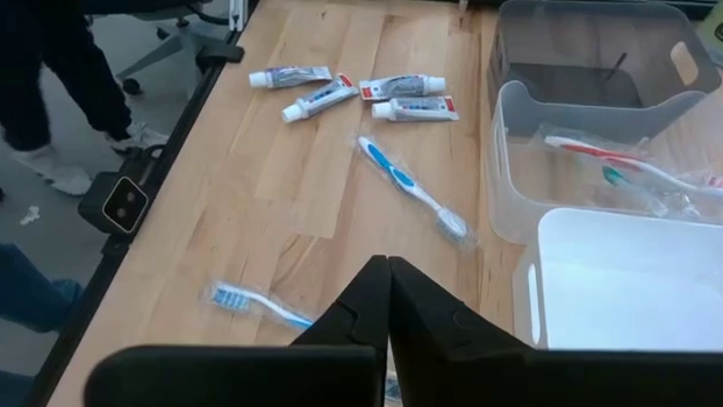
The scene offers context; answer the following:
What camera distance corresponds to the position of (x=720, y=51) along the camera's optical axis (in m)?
0.44

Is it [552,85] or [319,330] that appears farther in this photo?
[552,85]

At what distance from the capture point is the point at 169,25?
165.7 centimetres

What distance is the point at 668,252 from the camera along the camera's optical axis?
0.30 m

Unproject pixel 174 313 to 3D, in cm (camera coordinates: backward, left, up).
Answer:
(-31.9, 16.0, -9.4)

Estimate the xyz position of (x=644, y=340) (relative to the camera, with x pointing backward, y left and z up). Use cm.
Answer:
(-29.6, -22.5, -10.9)

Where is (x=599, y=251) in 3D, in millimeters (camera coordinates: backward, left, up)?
(-314, -200, -41)

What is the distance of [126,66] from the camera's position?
5.407ft

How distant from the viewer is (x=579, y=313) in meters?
0.31

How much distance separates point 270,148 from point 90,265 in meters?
1.11

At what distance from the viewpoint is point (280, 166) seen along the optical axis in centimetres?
39.5

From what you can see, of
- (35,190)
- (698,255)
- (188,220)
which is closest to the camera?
(698,255)

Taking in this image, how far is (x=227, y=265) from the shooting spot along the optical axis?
341mm

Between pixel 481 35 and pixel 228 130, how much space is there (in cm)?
34.7

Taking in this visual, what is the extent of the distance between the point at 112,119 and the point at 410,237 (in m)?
1.32

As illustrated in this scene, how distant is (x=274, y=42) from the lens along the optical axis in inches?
19.53

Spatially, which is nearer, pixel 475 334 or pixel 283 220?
pixel 475 334

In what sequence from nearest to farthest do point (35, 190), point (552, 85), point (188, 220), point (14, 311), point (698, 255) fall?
point (698, 255)
point (188, 220)
point (552, 85)
point (14, 311)
point (35, 190)

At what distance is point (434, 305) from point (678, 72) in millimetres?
460

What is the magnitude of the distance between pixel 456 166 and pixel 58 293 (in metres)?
1.05

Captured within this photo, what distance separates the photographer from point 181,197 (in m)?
0.38

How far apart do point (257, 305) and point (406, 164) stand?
0.655 feet

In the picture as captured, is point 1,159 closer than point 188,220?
No
